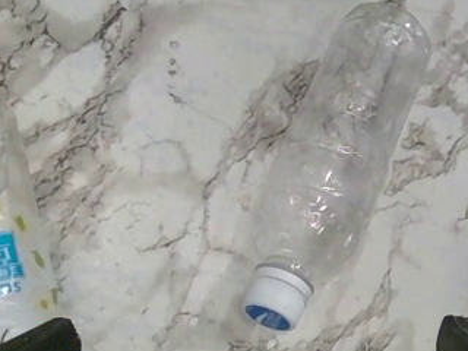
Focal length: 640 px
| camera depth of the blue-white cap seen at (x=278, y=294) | 314 mm |
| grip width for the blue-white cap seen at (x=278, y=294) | 29 mm |
